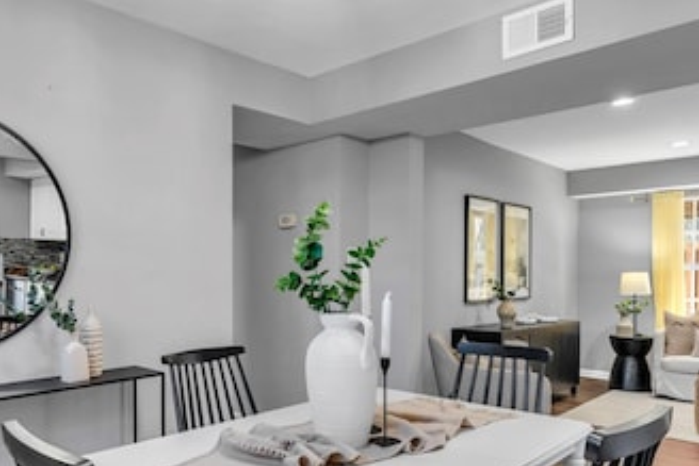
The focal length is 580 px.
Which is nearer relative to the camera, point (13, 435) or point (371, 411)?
point (13, 435)

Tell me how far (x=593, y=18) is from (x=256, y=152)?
2562mm

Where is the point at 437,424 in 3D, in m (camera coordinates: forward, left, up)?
(1.82, -0.26, -0.60)

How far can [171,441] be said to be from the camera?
1.60 meters

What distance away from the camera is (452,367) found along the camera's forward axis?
383 cm

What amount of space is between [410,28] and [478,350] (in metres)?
1.68

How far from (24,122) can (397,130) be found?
2.48 meters

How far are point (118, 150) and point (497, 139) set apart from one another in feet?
13.1

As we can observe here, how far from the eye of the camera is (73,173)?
8.15ft

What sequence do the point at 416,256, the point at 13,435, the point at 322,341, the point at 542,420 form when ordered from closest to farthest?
the point at 13,435
the point at 322,341
the point at 542,420
the point at 416,256

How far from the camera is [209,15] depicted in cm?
284

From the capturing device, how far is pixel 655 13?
2637 millimetres

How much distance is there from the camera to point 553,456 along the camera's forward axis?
5.44 feet

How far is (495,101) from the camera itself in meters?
3.49

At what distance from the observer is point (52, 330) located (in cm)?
235

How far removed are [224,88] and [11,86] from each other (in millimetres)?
1183

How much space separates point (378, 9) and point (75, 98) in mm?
1483

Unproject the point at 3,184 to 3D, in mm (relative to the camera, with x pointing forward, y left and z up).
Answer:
(2244, 1459, 209)

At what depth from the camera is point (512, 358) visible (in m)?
2.49

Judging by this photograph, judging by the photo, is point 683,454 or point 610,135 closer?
point 683,454

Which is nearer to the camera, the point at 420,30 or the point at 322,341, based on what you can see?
the point at 322,341

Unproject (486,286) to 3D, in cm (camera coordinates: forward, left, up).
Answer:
(567, -124, -52)

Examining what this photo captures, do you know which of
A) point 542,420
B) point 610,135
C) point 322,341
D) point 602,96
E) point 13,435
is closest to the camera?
point 13,435
